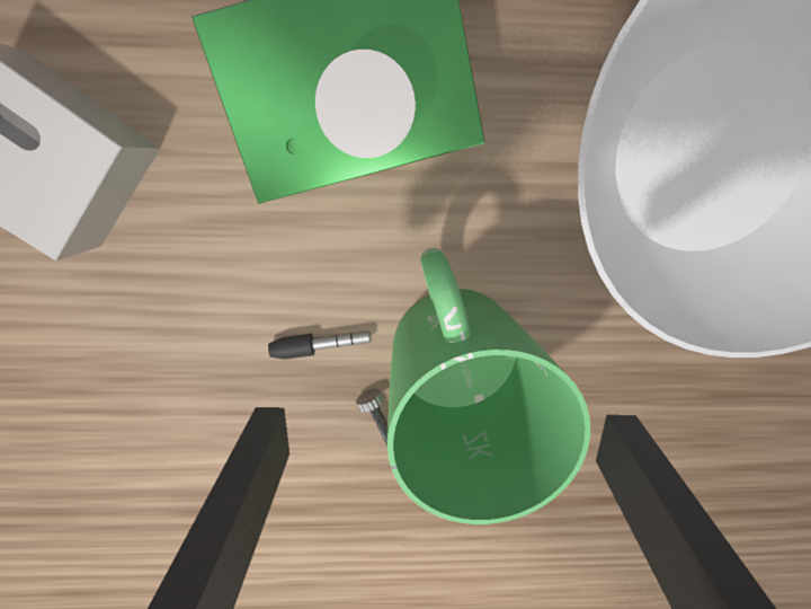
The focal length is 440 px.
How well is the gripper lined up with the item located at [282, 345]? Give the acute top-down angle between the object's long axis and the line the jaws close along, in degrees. ~8°
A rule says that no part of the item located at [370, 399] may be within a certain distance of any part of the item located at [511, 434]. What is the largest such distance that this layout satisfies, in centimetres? ~1.2 centimeters
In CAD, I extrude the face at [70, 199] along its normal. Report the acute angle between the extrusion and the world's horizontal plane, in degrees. ~90°
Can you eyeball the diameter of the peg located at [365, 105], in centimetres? ~3.3 centimeters
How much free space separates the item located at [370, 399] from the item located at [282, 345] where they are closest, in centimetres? ~2.8 centimeters
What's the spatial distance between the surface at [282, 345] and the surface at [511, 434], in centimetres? ~11.8 centimeters
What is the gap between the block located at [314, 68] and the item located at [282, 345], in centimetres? ~6.8 centimeters
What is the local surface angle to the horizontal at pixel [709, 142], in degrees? ~0°
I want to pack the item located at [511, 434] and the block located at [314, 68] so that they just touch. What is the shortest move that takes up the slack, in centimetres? ~3.4 centimeters
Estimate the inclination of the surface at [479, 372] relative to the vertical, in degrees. ~90°
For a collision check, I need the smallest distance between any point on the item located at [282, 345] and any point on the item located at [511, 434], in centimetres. ~1.1 centimeters
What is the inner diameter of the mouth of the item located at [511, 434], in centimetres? ~6.8 centimeters
